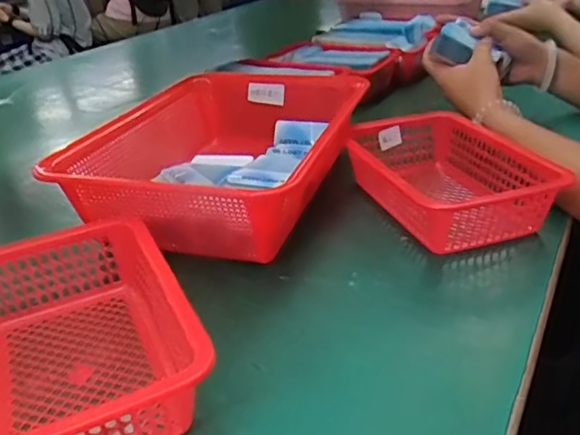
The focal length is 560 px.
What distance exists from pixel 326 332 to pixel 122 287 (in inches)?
7.36

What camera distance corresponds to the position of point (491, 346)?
1.322ft

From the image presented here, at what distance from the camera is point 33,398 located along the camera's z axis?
38.1 cm

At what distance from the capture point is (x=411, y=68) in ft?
3.528

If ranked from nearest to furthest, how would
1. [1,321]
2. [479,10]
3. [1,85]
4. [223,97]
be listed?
1. [1,321]
2. [223,97]
3. [1,85]
4. [479,10]

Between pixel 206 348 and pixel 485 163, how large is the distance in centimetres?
42.5

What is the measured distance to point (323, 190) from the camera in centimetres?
67.0

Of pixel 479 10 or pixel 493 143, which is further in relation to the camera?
pixel 479 10

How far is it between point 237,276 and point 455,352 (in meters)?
0.201

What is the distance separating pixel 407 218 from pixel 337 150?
124 millimetres

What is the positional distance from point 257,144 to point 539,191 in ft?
1.336

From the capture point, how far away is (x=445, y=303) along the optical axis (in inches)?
17.88

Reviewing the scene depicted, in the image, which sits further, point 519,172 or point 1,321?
point 519,172

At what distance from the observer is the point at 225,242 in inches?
19.76

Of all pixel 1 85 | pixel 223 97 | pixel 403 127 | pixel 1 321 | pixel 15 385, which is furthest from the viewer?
pixel 1 85

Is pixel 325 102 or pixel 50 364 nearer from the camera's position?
pixel 50 364

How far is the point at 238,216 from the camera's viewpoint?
466 millimetres

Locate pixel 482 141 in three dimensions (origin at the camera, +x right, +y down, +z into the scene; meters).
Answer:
(0.213, -0.085, 0.620)

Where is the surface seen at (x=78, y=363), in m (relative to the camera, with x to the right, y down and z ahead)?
(-0.156, 0.108, 0.412)

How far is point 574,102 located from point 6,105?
3.349 ft

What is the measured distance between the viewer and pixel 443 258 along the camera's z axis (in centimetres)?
50.9

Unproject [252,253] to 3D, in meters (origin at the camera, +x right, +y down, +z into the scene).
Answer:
(-0.034, 0.032, 0.502)

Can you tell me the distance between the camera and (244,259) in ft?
1.684
